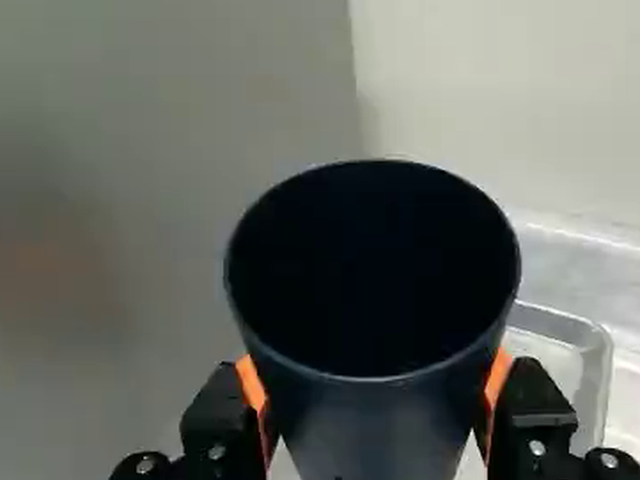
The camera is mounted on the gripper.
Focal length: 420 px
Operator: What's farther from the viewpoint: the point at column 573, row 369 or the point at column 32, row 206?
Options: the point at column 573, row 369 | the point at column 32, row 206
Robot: the point at column 573, row 369
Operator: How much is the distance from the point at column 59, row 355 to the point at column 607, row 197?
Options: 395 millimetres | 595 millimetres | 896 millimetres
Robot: 395 millimetres
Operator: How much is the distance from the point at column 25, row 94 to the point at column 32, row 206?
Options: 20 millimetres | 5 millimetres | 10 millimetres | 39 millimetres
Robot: 39 millimetres
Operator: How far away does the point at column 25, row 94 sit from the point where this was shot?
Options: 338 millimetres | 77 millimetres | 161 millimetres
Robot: 161 millimetres
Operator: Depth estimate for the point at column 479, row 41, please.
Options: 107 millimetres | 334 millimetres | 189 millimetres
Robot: 334 millimetres
